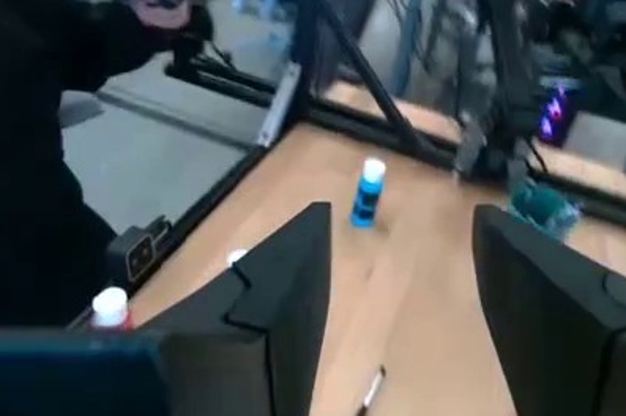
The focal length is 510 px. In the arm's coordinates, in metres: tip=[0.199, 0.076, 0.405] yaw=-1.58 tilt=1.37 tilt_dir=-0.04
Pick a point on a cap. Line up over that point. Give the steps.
Cap: pixel (112, 298)
Going straight down, the gripper lands: below the picture
Offset right in the picture ≈ -0.183 m
Offset up in the picture ≈ 0.224 m
Picture right, in the arm's axes = (cos(yaw), sin(yaw)) = (cos(-1.58), sin(-1.58)) = (-0.009, -1.000)
Picture up, in the arm's axes = (-sin(yaw), cos(yaw)) = (1.000, -0.009)
Move = offset right · picture right + offset up · picture up = -0.183 · (-0.009, -1.000) + 0.224 · (1.000, -0.009) = (0.226, 0.181) m
New position = tip + move = (0.199, 0.076) + (0.226, 0.181) = (0.425, 0.257) m
Length of the move = √(0.226² + 0.181²) = 0.290 m
Already lined up (within 0.02 m)? 0.290 ≥ 0.02, so no
